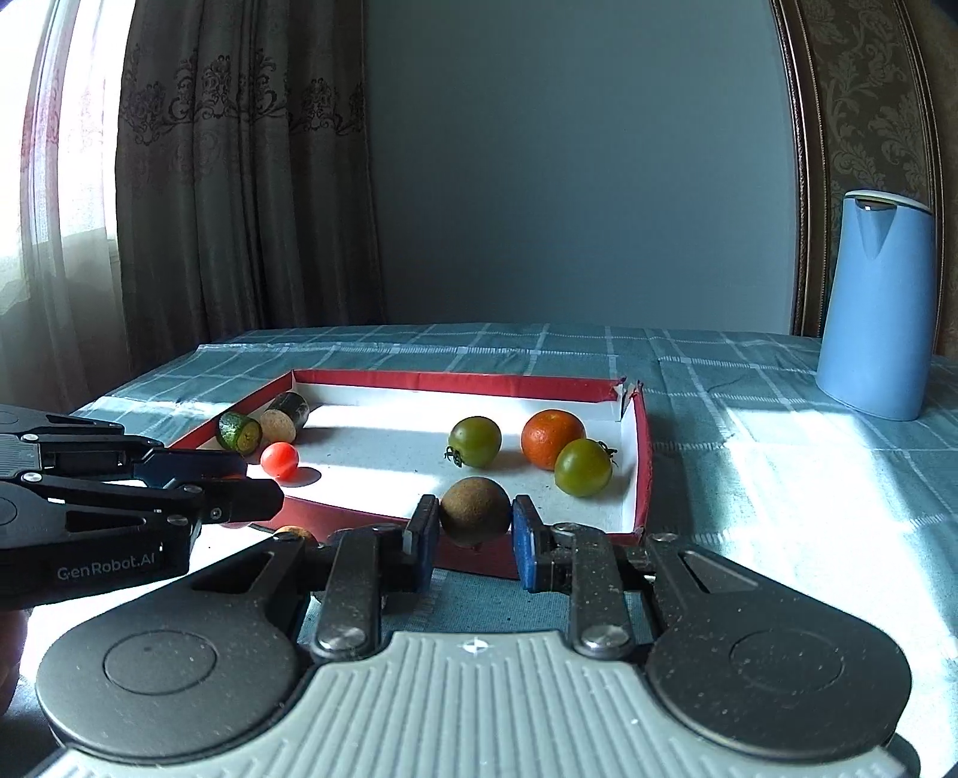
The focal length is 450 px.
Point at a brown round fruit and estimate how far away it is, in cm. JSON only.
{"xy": [475, 509], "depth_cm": 13.5}
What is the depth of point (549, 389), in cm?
36.7
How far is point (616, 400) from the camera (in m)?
0.35
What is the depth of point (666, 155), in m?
0.92
